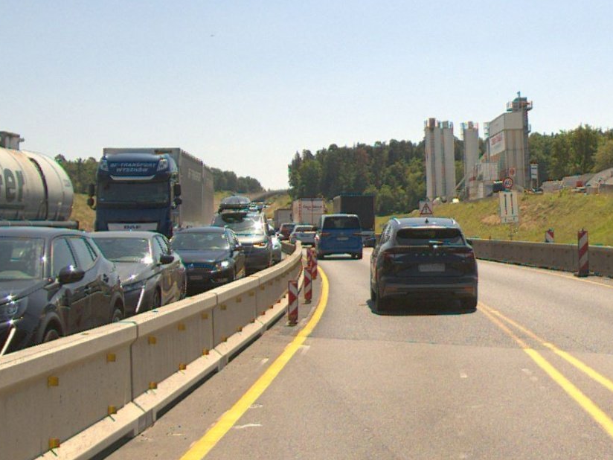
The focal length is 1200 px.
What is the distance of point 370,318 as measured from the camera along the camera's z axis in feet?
65.4

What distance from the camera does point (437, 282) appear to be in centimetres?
2010

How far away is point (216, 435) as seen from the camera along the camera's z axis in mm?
9242

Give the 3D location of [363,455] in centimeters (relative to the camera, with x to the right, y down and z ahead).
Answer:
(38, 146, 816)

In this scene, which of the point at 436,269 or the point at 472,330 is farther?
the point at 436,269

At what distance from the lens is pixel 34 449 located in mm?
7241

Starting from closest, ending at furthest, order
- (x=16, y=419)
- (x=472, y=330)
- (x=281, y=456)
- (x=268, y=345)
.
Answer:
(x=16, y=419) < (x=281, y=456) < (x=268, y=345) < (x=472, y=330)

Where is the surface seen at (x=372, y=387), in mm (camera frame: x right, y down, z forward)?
(630, 1444, 11580)

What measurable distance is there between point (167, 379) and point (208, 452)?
2244mm

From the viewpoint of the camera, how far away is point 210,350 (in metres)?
12.8

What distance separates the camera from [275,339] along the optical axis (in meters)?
16.8

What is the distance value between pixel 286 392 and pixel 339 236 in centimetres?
3946

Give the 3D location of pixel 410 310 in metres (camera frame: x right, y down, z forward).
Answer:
(1.85, 1.37, 21.60)

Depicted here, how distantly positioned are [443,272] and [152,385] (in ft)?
35.6

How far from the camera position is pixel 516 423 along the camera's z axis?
30.2 ft

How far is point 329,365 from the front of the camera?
13.4 m

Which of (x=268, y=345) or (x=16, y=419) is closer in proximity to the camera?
(x=16, y=419)

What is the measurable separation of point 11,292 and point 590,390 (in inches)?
208

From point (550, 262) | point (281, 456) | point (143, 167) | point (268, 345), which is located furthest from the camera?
point (143, 167)

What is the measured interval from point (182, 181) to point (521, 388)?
32.7 meters

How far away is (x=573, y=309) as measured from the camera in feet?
68.3

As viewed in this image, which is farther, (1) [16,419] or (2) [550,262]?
(2) [550,262]

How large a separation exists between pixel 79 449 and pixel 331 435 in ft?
6.47
